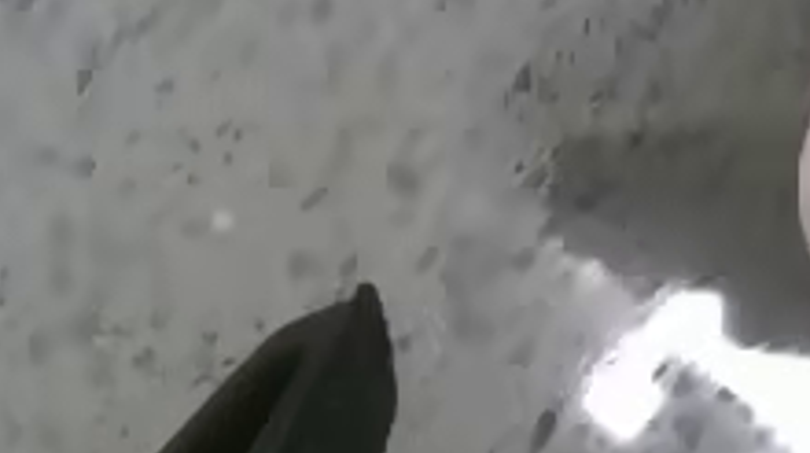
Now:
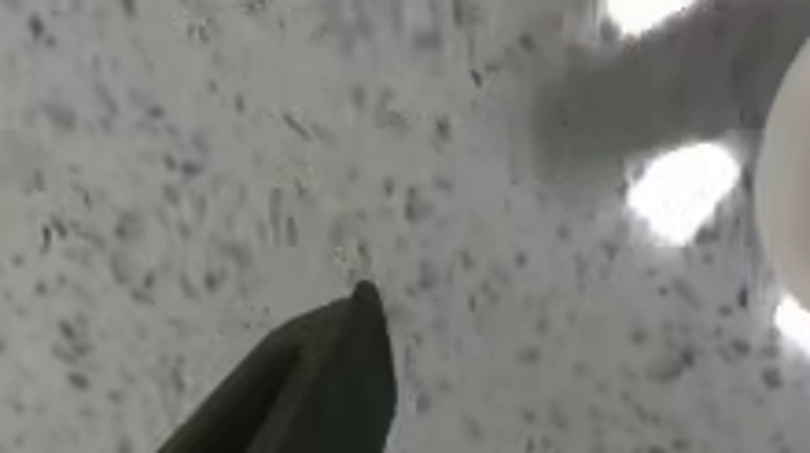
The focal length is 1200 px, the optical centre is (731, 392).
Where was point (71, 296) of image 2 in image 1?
out of view
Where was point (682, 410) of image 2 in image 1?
out of view
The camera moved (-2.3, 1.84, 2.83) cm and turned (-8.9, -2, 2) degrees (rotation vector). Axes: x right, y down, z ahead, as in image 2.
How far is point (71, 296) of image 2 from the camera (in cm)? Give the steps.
In image 1: out of view, so can't triangulate
Depth ≈ 17.9 cm
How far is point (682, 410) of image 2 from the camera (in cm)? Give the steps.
In image 1: out of view, so can't triangulate
Depth ≈ 16.5 cm
